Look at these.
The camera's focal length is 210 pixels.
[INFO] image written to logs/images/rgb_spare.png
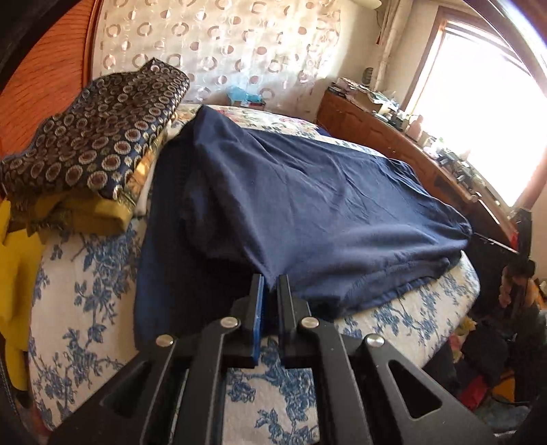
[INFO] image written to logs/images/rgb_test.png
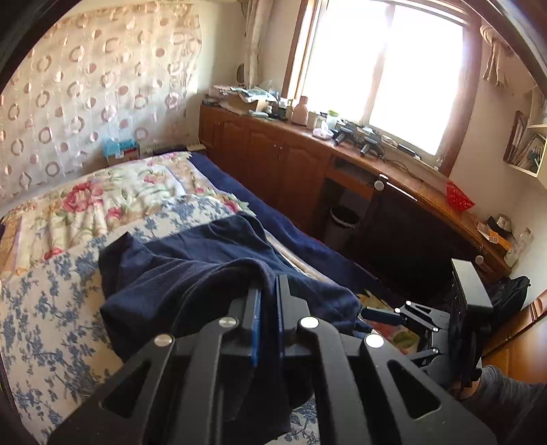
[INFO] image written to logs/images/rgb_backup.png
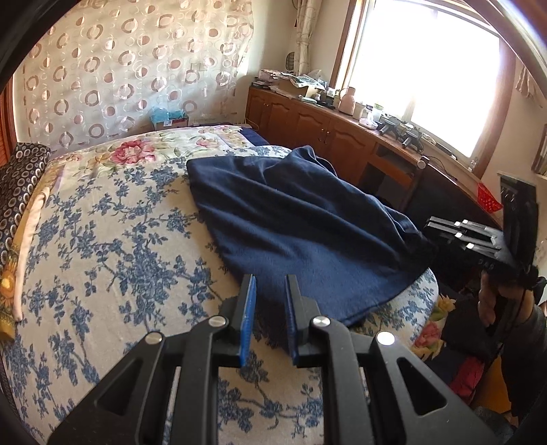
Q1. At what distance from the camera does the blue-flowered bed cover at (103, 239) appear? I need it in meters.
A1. 0.206 meters

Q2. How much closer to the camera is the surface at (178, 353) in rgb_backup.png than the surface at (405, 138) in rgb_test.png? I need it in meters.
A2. 1.161 meters

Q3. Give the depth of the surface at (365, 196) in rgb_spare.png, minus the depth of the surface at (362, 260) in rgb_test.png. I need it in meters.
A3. -0.498 meters

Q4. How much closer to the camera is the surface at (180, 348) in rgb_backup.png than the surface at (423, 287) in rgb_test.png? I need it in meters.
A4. 0.562 meters

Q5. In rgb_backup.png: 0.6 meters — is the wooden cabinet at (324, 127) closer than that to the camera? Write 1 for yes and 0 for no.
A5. 0

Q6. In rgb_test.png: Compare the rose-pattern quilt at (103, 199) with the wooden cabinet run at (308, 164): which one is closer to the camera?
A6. the rose-pattern quilt

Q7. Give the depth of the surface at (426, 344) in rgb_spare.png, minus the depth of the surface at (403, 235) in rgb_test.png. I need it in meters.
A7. -0.452 meters

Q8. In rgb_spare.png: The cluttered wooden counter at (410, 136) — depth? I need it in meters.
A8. 1.359 meters

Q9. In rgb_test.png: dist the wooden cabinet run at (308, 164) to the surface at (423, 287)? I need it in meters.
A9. 0.975 meters

